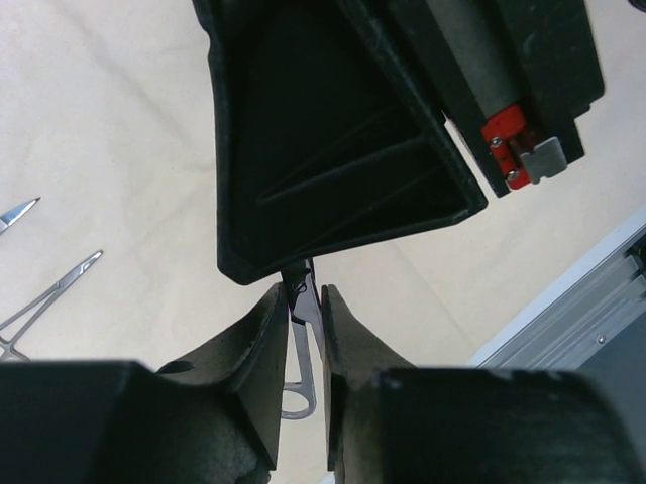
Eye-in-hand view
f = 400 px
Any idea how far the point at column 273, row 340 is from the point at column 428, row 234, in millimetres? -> approximately 300 mm
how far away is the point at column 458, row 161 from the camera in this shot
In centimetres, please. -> approximately 8.1 cm
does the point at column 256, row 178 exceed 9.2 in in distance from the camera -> no
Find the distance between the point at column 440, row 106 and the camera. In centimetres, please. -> approximately 7.4 cm
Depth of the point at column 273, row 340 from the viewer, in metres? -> approximately 0.100 m
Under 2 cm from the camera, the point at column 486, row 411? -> no
